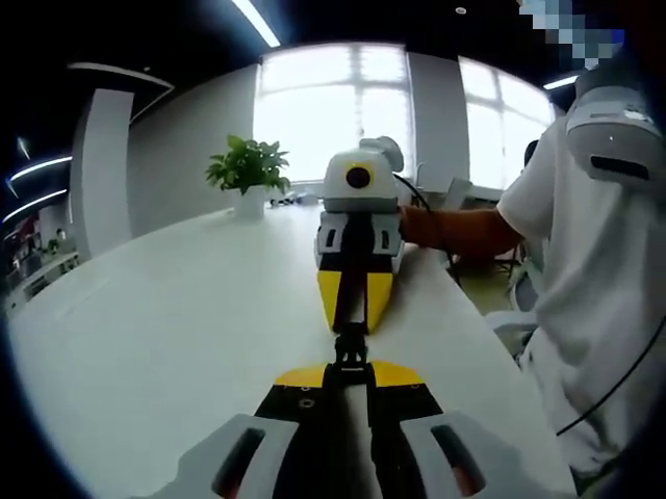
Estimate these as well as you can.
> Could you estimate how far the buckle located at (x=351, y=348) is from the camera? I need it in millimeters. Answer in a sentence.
The distance between the lens and the buckle located at (x=351, y=348) is 142 millimetres.
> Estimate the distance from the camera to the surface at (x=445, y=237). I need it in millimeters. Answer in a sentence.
From the viewpoint of this photo, the surface at (x=445, y=237) is 319 millimetres away.
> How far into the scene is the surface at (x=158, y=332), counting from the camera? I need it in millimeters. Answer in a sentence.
The surface at (x=158, y=332) lies at roughly 150 millimetres from the camera.
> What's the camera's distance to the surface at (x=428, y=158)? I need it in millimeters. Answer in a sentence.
The depth of the surface at (x=428, y=158) is 1962 millimetres.
